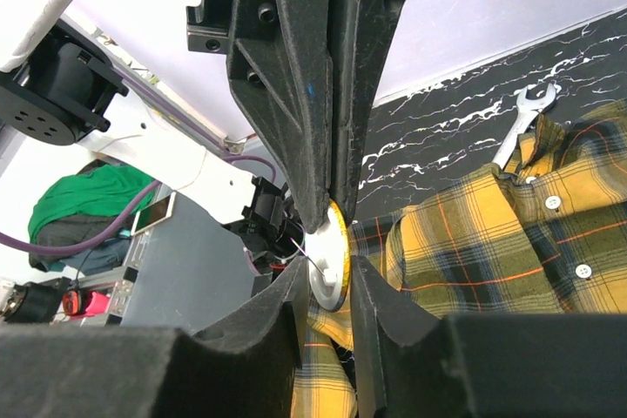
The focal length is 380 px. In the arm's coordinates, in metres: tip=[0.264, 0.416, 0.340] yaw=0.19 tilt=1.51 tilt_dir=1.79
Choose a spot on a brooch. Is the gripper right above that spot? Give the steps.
Brooch: at (329, 261)
Going straight down, the gripper lands at: (489, 392)
Offset right in the picture ≈ 0.011 m (measured parallel to the ground, though from here the point appears left of the landing spot)
Offset up in the picture ≈ -0.007 m (measured parallel to the ground, though from here the point appears above the landing spot)
Picture right, in the arm's axes = (cos(yaw), sin(yaw)) = (cos(0.19), sin(0.19)) = (0.982, 0.189)
Picture up, in the arm's axes = (-sin(yaw), cos(yaw)) = (-0.189, 0.982)
Move = offset right × picture right + offset up × picture up = 0.011 × (0.982, 0.189) + (-0.007) × (-0.189, 0.982) = (0.012, -0.005) m
Target = tip + move = (0.264, 0.416) + (0.012, -0.005) = (0.276, 0.411) m
Length of the move = √(0.012² + (-0.005)²) = 0.013 m
Lined up (within 0.02 m)? 0.013 < 0.02, so yes
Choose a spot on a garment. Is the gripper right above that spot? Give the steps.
Garment: at (556, 244)
Going straight down, the gripper lands at: (489, 392)
Offset right in the picture ≈ 0.104 m
Offset up in the picture ≈ 0.112 m
Picture right, in the arm's axes = (cos(yaw), sin(yaw)) = (cos(0.19), sin(0.19)) = (0.982, 0.189)
Picture up, in the arm's axes = (-sin(yaw), cos(yaw)) = (-0.189, 0.982)
Move = offset right × picture right + offset up × picture up = 0.104 × (0.982, 0.189) + 0.112 × (-0.189, 0.982) = (0.081, 0.130) m
Target = tip + move = (0.264, 0.416) + (0.081, 0.130) = (0.345, 0.546) m
Length of the move = √(0.081² + 0.130²) = 0.153 m
Lined up (within 0.02 m)? 0.153 ≥ 0.02, so no
